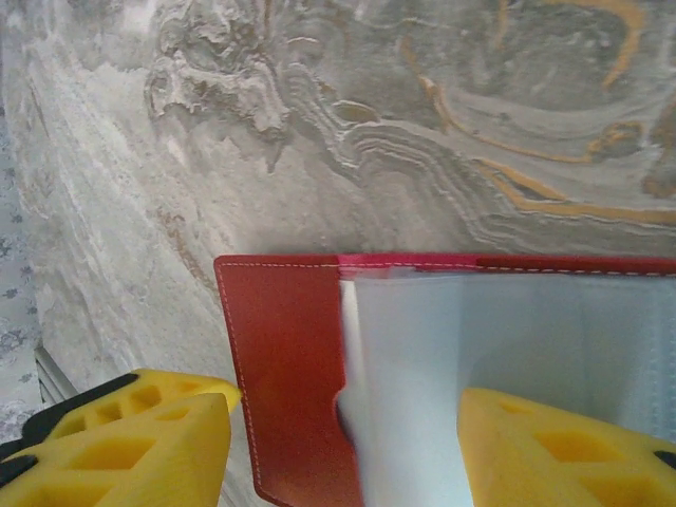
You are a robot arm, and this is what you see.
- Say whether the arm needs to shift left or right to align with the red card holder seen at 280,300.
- Left.
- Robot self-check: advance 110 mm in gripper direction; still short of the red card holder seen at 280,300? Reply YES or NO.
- NO.
